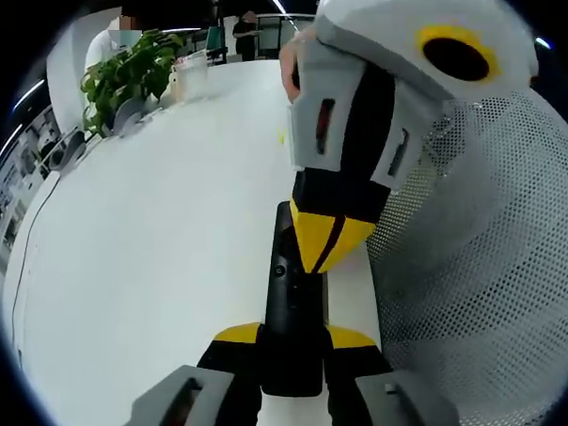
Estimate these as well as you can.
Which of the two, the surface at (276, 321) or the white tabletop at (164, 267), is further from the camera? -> The white tabletop at (164, 267).
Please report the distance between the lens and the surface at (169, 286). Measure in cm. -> 13.9 centimetres.
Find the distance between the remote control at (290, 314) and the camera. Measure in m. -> 0.115 metres.
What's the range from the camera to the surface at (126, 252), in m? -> 0.157 metres.
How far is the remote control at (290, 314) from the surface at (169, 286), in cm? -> 10.3 centimetres.
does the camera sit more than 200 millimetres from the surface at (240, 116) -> Yes.
